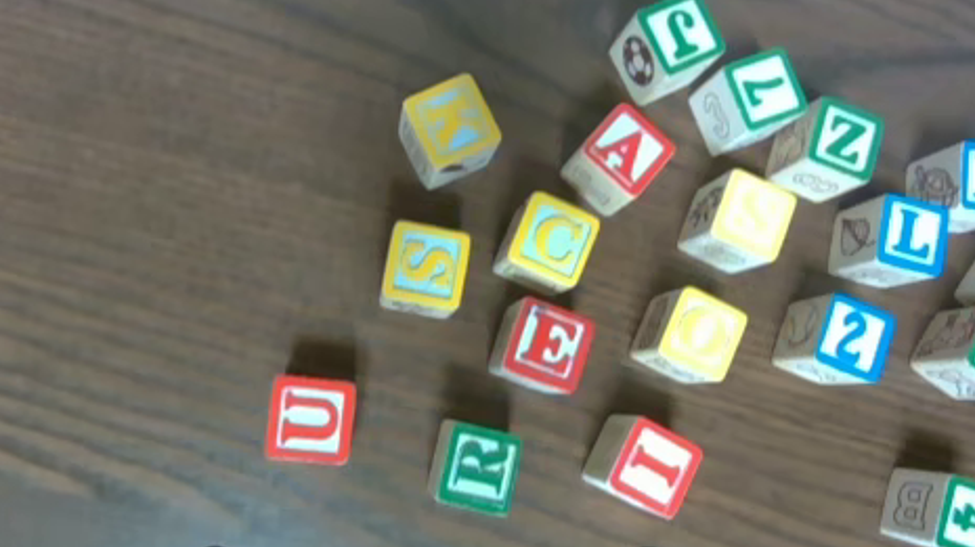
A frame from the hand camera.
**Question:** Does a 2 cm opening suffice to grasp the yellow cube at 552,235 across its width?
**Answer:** Nope.

